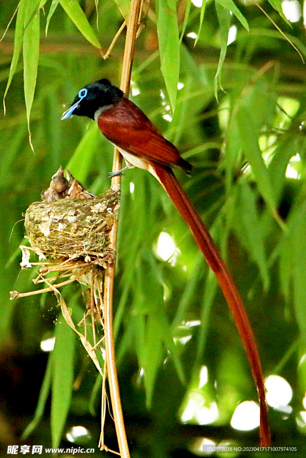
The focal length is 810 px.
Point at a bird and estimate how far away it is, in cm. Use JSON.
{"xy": [163, 164], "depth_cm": 63.9}
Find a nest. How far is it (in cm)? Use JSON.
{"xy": [72, 224], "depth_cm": 67.5}
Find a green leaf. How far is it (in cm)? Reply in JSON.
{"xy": [61, 379], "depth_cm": 77.5}
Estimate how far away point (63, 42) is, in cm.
82.0
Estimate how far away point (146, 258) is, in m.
0.788
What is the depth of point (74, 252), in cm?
65.7
